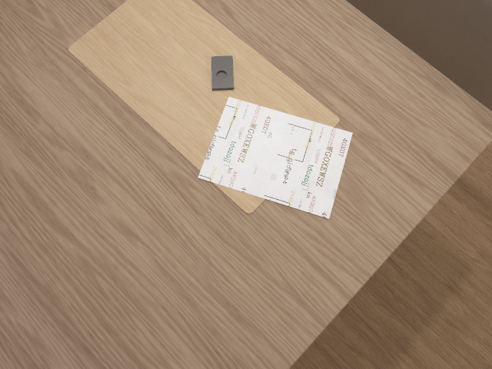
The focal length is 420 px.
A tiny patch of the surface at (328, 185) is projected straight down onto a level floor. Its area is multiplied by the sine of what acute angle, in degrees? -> 90
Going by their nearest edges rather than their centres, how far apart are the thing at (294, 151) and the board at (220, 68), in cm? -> 2
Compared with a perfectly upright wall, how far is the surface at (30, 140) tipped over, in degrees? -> 90
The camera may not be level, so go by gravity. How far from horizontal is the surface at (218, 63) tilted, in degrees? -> 0
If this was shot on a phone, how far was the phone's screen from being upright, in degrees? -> 72
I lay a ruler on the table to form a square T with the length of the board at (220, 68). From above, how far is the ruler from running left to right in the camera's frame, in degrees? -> 2
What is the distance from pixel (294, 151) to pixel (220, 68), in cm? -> 27
